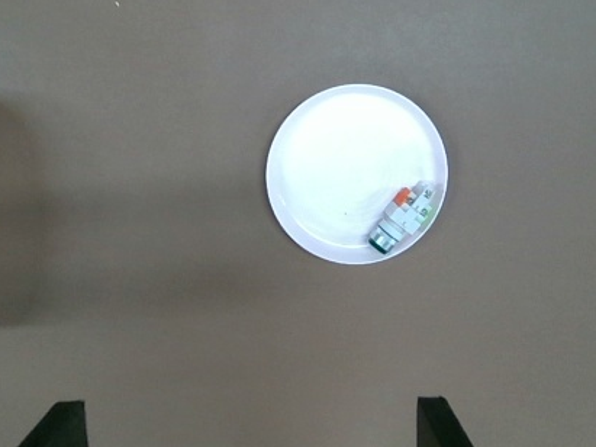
[request] Work out how far point (x=263, y=259) is from point (x=280, y=283).
Options: 1.6 centimetres | 0.7 centimetres | 3.3 centimetres
[reply] 3.3 centimetres
[request] What's the z-distance of point (x=506, y=16) from the camera?
Options: 55.5 centimetres | 28.0 centimetres | 14.1 centimetres
[reply] 55.5 centimetres
[request] Need depth of point (x=412, y=128) from the camera.
Options: 33.4 centimetres | 57.3 centimetres
[reply] 57.3 centimetres
